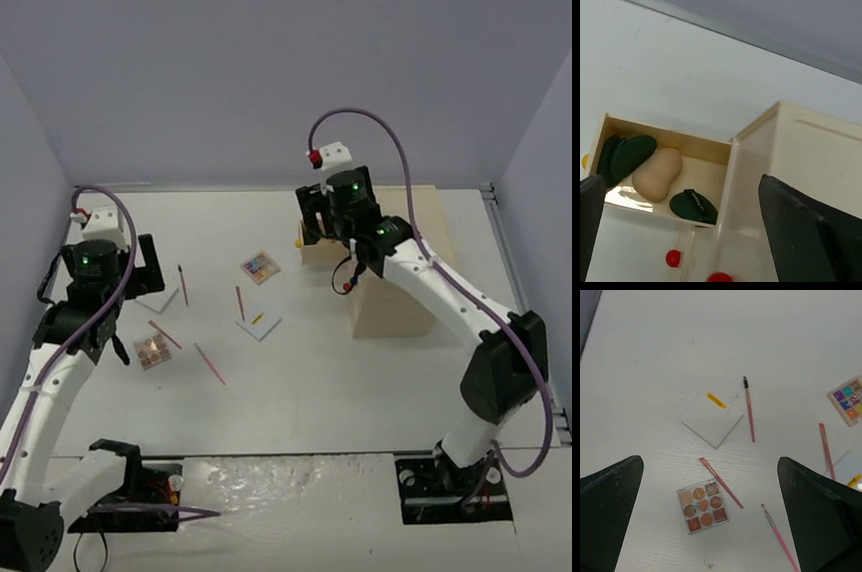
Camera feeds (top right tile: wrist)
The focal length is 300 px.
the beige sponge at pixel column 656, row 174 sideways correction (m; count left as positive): 0.022
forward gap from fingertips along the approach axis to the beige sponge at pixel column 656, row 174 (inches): 2.8
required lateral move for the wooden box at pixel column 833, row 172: right
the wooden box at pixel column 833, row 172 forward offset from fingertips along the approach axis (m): 0.018
